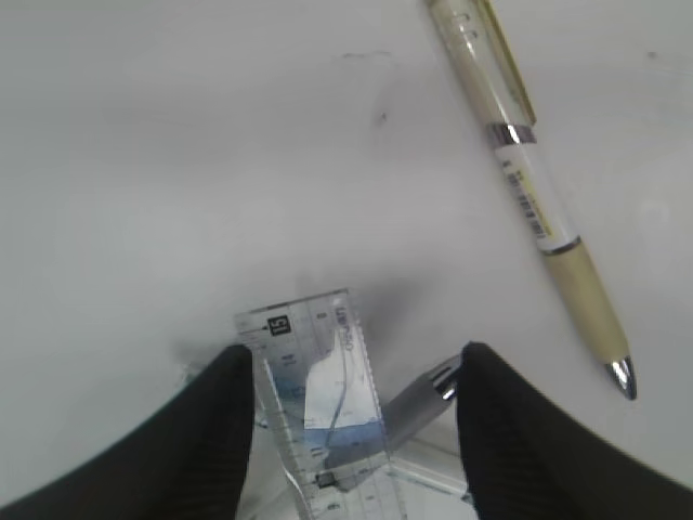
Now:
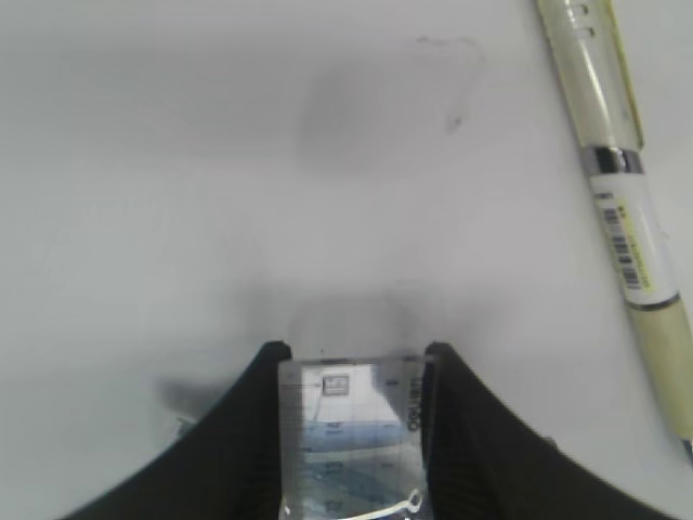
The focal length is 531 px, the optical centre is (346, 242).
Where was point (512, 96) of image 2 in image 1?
[424, 92]
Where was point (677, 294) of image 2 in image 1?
[577, 238]
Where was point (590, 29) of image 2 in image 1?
[473, 32]
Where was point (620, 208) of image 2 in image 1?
[518, 172]
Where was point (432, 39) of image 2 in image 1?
[354, 53]
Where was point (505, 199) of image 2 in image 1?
[429, 175]
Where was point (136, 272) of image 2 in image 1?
[141, 259]
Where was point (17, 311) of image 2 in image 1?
[52, 298]
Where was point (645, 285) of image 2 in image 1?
[548, 233]
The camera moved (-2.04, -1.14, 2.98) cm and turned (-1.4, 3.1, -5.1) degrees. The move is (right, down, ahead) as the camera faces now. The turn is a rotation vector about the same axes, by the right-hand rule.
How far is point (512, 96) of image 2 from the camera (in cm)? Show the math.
In image 1: (424, 92)
Lens distortion: small
Without the rotation = (424, 92) rotated by (1.4, -3.1, 5.1) degrees = (409, 85)
Parallax in x = 409 − 512 = -103 px
Pixels from centre = 409 − 346 = 63 px
Depth = (focal length × move right − pixels from centre × move ahead) / parallax = (531 × (-2.04) − 63 × 2.98) / (-103) = (-1083.24 − 187.74) / (-103) = -1270.98 / (-103) = 12.3 cm
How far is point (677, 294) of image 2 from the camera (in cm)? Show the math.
In image 1: (577, 238)
Lens distortion: small
Without the rotation = (577, 238) rotated by (1.4, -3.1, 5.1) degrees = (544, 244)
Parallax in x = 544 − 677 = -133 px
Pixels from centre = 544 − 346 = 198 px
Depth = (focal length × move right − pixels from centre × move ahead) / parallax = (531 × (-2.04) − 198 × 2.98) / (-133) = (-1083.24 − 590.04) / (-133) = -1673.28 / (-133) = 12.6 cm
